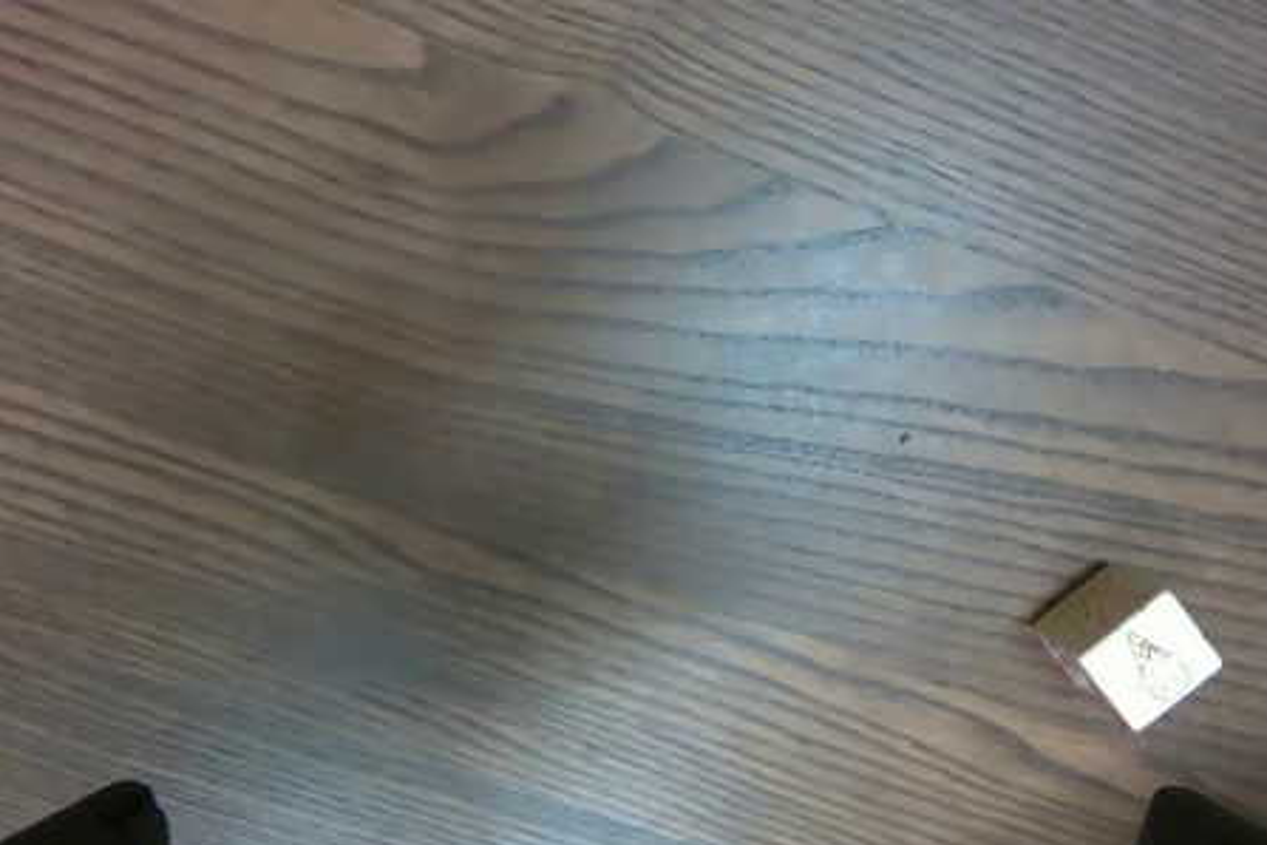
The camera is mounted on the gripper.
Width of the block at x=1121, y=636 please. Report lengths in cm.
Roughly 3.3 cm.
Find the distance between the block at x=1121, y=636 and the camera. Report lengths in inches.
9.7 in.
